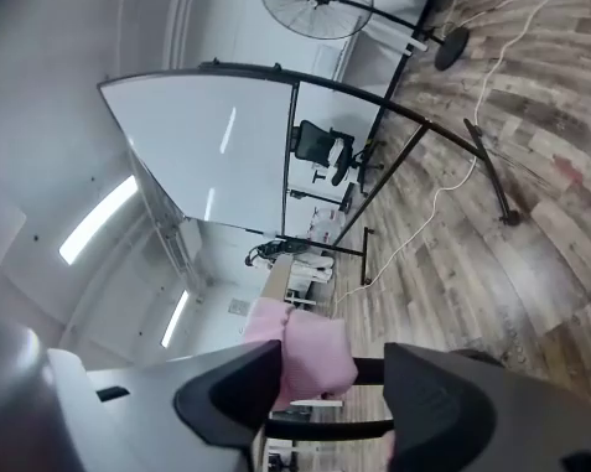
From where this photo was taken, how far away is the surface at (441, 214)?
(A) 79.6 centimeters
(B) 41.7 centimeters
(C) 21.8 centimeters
(A) 79.6 centimeters
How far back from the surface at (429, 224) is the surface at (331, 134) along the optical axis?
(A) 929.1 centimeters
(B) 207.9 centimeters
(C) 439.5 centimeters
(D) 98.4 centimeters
(D) 98.4 centimeters
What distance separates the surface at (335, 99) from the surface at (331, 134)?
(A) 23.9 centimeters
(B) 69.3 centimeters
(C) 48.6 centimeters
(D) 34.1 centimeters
(B) 69.3 centimeters
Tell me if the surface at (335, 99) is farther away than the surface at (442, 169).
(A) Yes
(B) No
(A) Yes
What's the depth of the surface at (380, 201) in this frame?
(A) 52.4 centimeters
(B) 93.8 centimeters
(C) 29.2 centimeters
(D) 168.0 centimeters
(D) 168.0 centimeters
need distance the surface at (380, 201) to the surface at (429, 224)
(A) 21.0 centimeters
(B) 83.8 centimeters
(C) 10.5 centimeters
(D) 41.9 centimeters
(B) 83.8 centimeters
